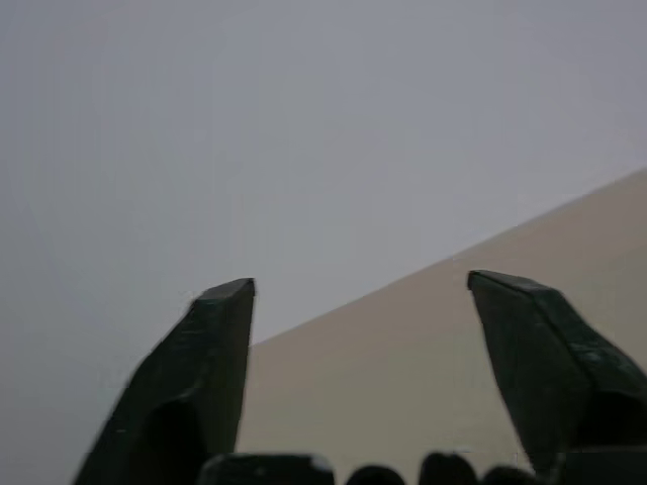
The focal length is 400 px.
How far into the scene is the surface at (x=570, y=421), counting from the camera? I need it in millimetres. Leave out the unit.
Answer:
63
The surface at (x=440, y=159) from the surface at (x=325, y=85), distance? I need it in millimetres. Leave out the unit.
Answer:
182
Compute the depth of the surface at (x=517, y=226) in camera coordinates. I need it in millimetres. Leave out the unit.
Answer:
598
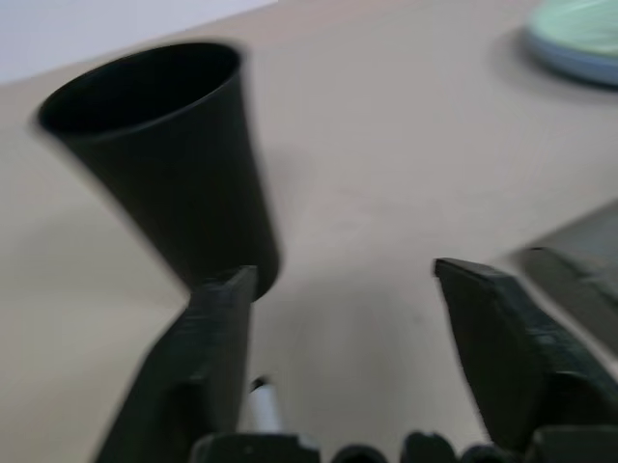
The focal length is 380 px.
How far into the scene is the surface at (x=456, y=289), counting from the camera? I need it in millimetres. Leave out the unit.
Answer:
94
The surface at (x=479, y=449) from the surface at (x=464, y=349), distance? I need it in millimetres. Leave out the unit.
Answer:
36
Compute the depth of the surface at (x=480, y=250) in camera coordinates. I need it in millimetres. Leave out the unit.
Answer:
208
